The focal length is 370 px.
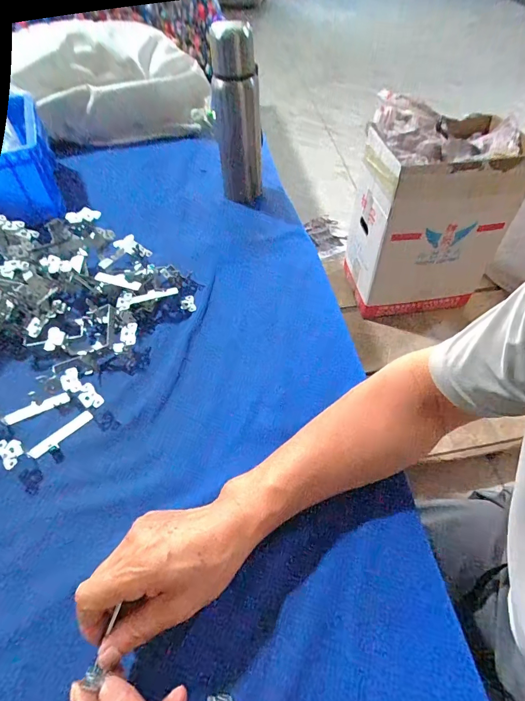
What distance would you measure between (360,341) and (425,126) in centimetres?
65.3

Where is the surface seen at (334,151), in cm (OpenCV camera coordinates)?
(46.1, -127.6, 235.1)

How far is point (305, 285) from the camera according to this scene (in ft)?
1.804

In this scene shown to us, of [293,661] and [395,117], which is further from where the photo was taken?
[395,117]

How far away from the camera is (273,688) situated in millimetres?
288

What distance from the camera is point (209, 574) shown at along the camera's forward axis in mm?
268

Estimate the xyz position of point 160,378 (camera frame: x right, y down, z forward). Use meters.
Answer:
(-0.128, 0.035, 0.459)

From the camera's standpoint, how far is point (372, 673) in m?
0.297

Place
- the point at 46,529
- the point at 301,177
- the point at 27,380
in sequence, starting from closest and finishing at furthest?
the point at 46,529 → the point at 27,380 → the point at 301,177

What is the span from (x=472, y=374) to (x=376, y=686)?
26.1 centimetres

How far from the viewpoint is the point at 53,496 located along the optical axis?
369mm

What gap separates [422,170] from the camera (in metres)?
0.886

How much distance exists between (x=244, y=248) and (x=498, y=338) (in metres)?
0.409

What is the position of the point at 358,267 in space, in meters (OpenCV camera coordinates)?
(0.337, -0.293, 1.290)

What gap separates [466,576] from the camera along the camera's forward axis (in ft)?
1.328

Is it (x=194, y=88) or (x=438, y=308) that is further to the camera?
(x=438, y=308)

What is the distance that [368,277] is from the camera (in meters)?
1.276

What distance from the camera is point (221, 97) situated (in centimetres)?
57.8

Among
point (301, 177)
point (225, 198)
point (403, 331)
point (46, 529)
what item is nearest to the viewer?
point (46, 529)

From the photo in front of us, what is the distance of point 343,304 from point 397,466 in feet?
3.453

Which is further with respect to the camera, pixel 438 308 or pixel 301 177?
pixel 301 177

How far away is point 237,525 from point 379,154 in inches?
41.95

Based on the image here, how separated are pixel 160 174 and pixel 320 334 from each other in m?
0.561
